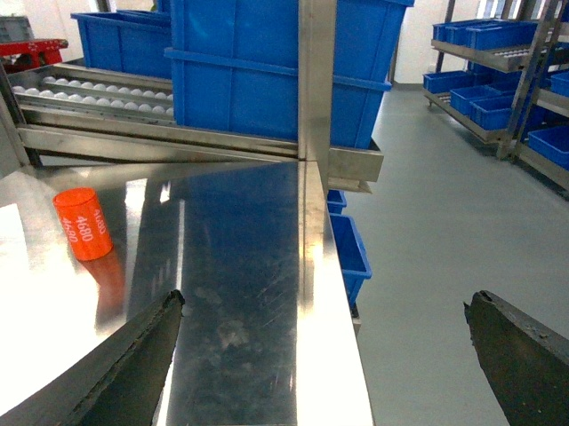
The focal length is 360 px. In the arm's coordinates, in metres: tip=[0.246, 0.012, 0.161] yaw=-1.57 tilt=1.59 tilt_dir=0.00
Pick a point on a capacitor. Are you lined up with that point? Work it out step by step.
Capacitor: pixel (83, 223)
Spot straight below the gripper: below the picture
Gap right in the picture ≈ -0.267 m
Gap up in the picture ≈ 0.294 m
Picture right, in the arm's axes = (cos(yaw), sin(yaw)) = (cos(-1.57), sin(-1.57)) = (0.001, -1.000)
Picture up, in the arm's axes = (-sin(yaw), cos(yaw)) = (1.000, 0.001)
Move = gap right · picture right + gap up · picture up = -0.267 · (0.001, -1.000) + 0.294 · (1.000, 0.001) = (0.294, 0.267) m
Target = tip + move = (0.246, 0.012) + (0.294, 0.267) = (0.540, 0.279) m
Length of the move = √(0.294² + 0.267²) = 0.397 m
Lined up (within 0.02 m)? 0.397 ≥ 0.02, so no
